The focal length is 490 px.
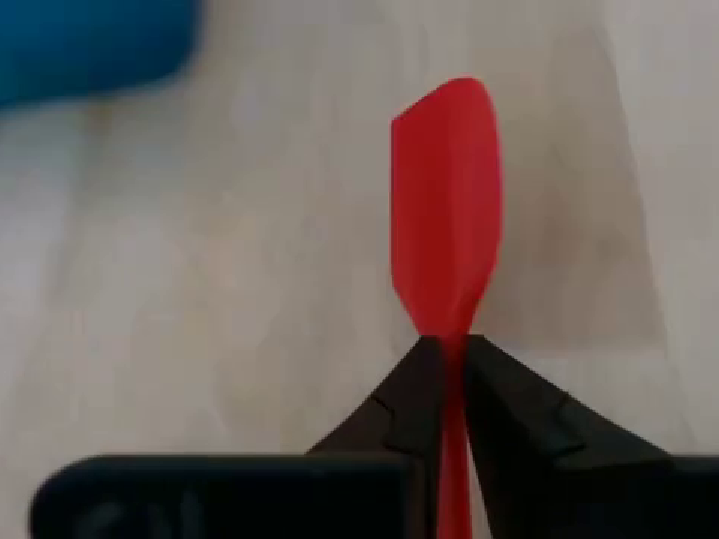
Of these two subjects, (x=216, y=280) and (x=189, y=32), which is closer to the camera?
(x=216, y=280)

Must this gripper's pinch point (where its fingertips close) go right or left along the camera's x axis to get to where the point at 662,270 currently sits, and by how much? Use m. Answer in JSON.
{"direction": "right", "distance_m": 0.061}

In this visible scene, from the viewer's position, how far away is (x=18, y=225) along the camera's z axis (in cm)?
17.5

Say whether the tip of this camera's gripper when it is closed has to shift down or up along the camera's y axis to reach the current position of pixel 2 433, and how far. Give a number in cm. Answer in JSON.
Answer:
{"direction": "down", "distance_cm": 2.6}

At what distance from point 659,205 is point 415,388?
0.100 meters

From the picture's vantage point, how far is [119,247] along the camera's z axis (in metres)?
0.162

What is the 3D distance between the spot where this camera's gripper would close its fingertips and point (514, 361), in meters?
0.022

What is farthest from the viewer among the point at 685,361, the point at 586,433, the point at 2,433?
the point at 2,433

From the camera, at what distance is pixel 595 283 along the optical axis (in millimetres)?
125

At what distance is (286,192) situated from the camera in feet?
0.518

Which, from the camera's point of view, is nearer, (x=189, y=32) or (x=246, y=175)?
(x=246, y=175)

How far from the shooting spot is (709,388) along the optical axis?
0.110 meters

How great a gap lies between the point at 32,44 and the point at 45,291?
0.275ft

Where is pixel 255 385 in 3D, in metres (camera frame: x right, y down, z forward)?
(-0.028, 0.031, 0.134)

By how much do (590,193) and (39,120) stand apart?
0.653ft

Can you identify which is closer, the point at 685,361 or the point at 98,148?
the point at 685,361

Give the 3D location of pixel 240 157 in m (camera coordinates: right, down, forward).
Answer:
(-0.039, -0.037, 0.168)

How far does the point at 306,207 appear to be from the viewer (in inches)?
6.07

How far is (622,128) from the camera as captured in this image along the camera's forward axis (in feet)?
0.468

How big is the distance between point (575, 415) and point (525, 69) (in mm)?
130

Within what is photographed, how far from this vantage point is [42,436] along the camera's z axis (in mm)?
141

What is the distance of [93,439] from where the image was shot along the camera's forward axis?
0.450 ft

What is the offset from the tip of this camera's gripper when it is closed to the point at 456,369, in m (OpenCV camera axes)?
(0.000, 0.001, -0.008)

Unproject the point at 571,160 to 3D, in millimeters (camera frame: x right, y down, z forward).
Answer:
(64, -33, 142)

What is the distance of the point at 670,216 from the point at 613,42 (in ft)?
0.221

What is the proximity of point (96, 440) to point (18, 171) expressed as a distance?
0.353ft

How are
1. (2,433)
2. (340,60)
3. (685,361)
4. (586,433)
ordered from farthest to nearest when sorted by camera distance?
1. (340,60)
2. (2,433)
3. (685,361)
4. (586,433)
